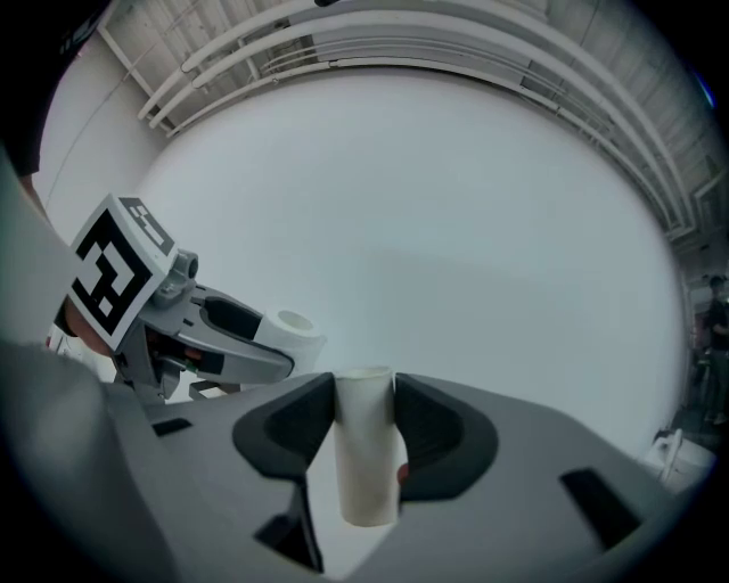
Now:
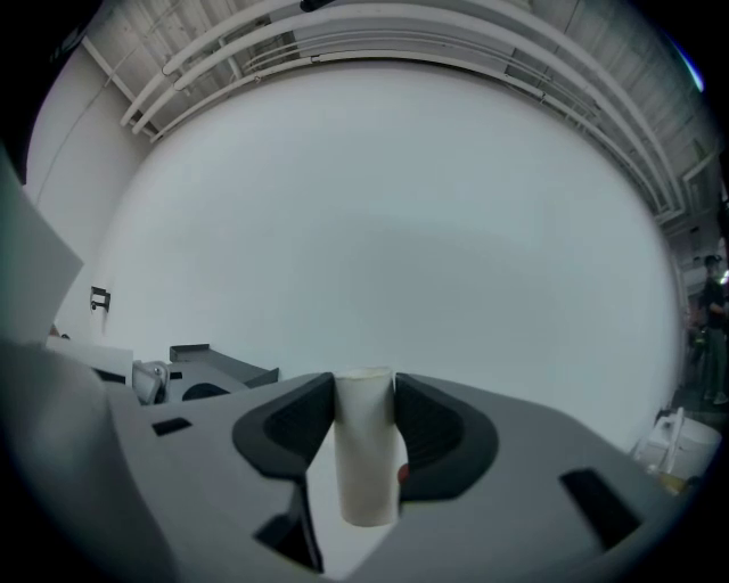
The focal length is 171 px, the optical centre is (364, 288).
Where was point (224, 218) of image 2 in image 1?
[240, 221]
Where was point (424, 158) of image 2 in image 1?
[438, 174]
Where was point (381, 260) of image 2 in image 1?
[392, 274]
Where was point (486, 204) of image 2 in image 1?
[497, 222]
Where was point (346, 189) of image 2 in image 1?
[362, 202]
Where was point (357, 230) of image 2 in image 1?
[370, 244]
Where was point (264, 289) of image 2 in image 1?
[278, 295]
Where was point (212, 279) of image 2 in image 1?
[226, 281]
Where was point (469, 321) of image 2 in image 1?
[473, 338]
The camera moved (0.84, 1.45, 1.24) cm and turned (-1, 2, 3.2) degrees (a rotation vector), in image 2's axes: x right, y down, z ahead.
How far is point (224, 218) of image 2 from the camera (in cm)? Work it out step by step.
Match in image 1: (240, 221)
Lens distortion: too large to triangulate
Depth ≈ 31.6 cm
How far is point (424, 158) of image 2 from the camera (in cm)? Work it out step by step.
Match in image 1: (438, 174)
Lens distortion: too large to triangulate
Depth ≈ 30.9 cm
